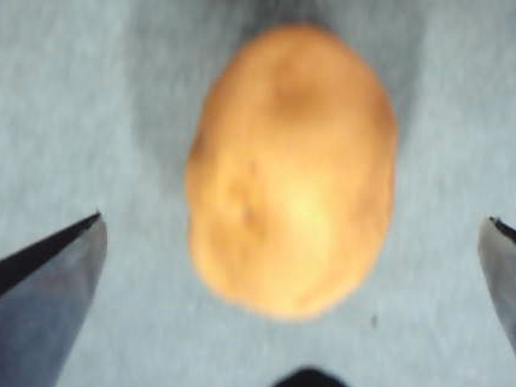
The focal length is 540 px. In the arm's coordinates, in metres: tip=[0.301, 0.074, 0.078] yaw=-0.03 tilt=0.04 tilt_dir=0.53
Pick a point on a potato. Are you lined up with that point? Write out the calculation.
Potato: at (293, 186)
Going straight down, the gripper lands at: (301, 213)
Error right in the picture ≈ -0.002 m
Error up in the picture ≈ 0.007 m
Picture right, in the arm's axes = (cos(yaw), sin(yaw)) = (cos(-0.03), sin(-0.03)) = (1.000, -0.030)
Picture up, in the arm's axes = (-sin(yaw), cos(yaw)) = (0.030, 1.000)
Move = error right × picture right + error up × picture up = -0.002 × (1.000, -0.030) + 0.007 × (0.030, 1.000) = (-0.002, 0.007) m
New position = tip + move = (0.301, 0.074) + (-0.002, 0.007) = (0.299, 0.081) m
Length of the move = √((-0.002)² + 0.007²) = 0.007 m
Lined up (within 0.02 m)? 0.007 < 0.02, so yes
